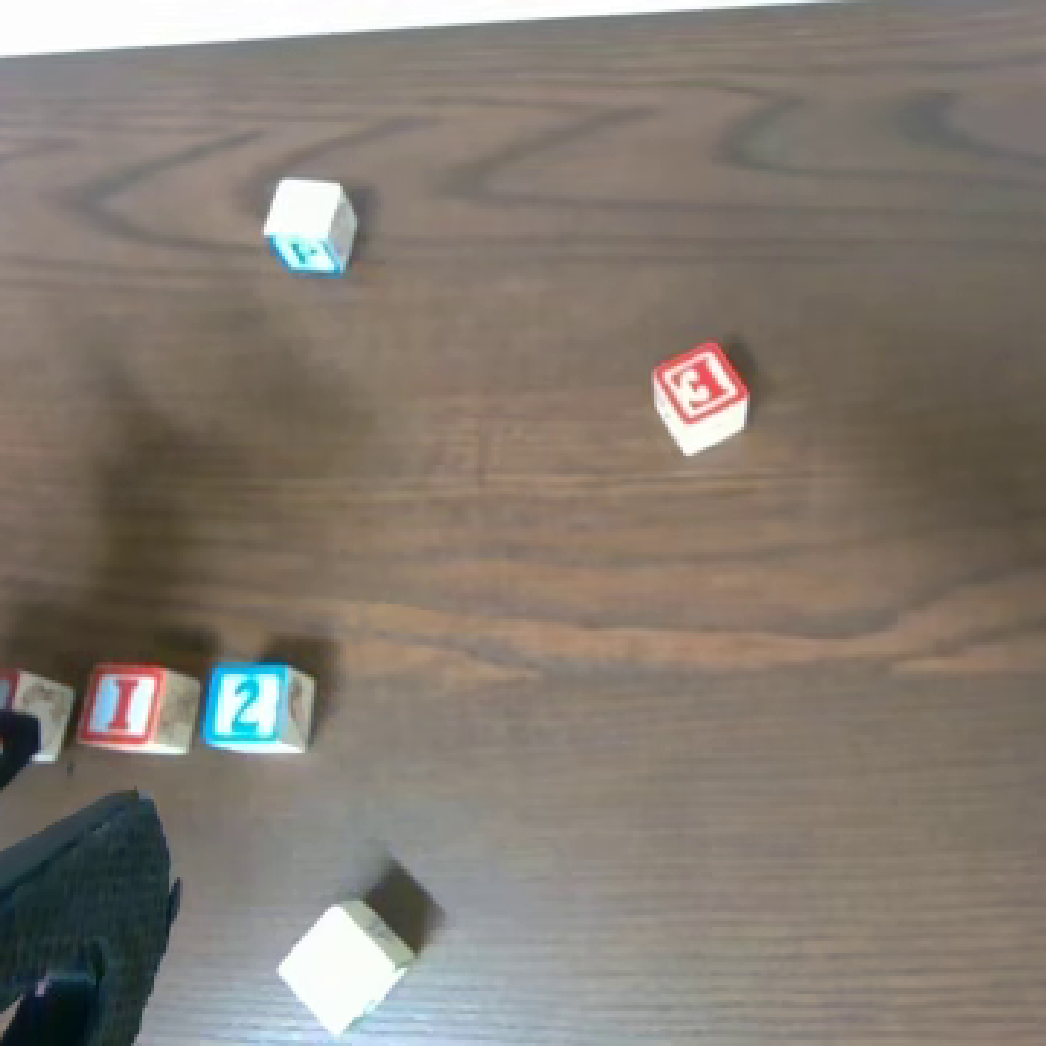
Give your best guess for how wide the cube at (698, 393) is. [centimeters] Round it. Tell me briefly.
The physical width of the cube at (698, 393) comes out to 3 centimeters.
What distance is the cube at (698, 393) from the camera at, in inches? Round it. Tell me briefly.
The cube at (698, 393) lies at roughly 15 inches from the camera.
